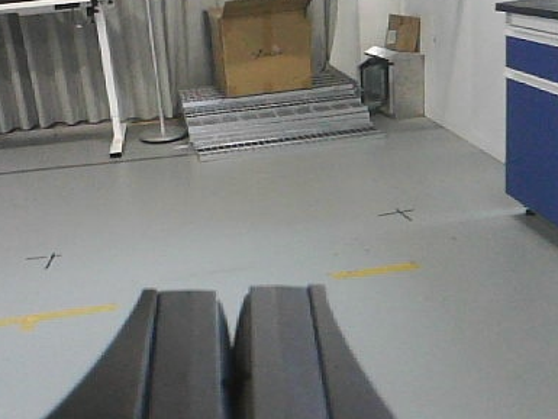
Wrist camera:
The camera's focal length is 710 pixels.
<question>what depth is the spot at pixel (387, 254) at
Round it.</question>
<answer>~95 in</answer>
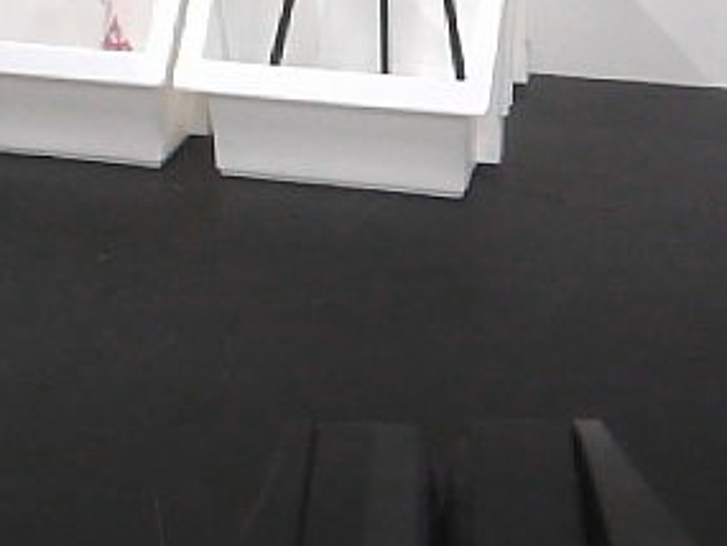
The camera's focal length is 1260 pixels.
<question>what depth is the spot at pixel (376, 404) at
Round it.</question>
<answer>~19 in</answer>
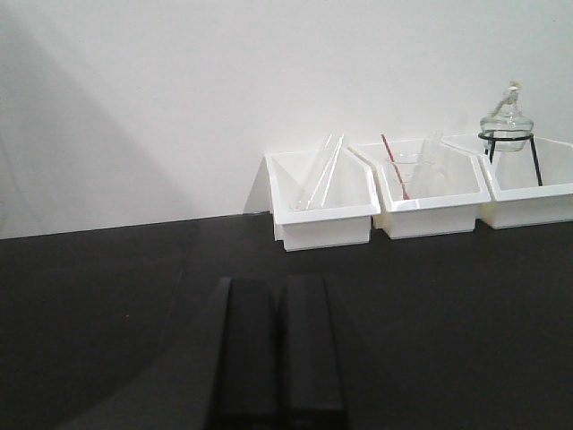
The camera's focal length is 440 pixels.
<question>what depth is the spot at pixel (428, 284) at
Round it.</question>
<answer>~21 in</answer>
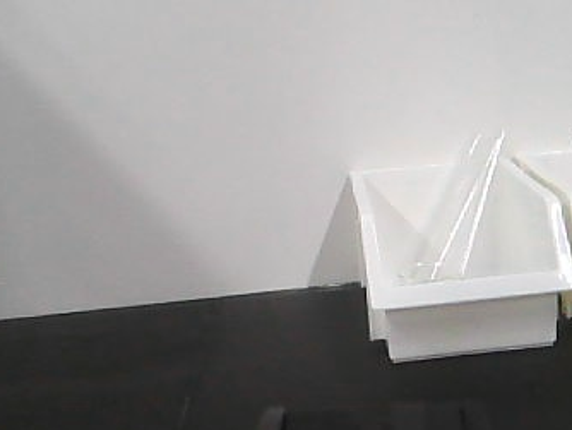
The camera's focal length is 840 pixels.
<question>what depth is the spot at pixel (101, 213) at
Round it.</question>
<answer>~33 in</answer>
